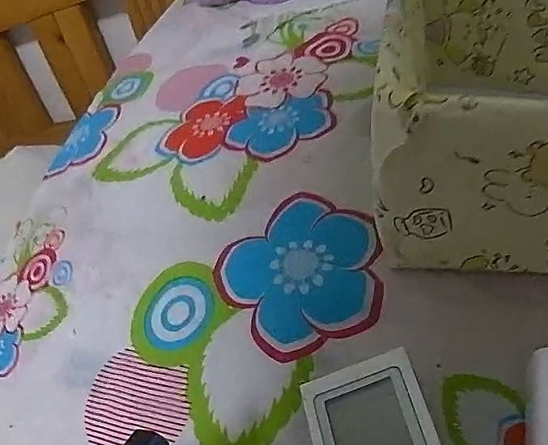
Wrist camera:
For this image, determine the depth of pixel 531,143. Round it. Roughly 6 in.
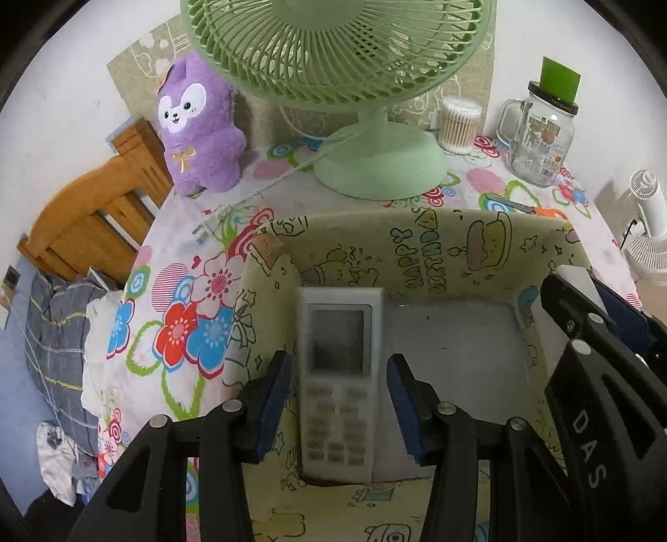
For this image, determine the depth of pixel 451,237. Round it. Roughly 5 in.
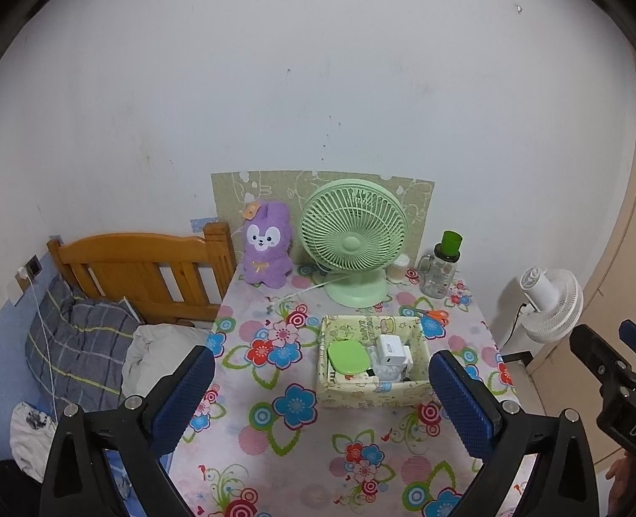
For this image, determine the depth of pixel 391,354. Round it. Roughly 17 in.
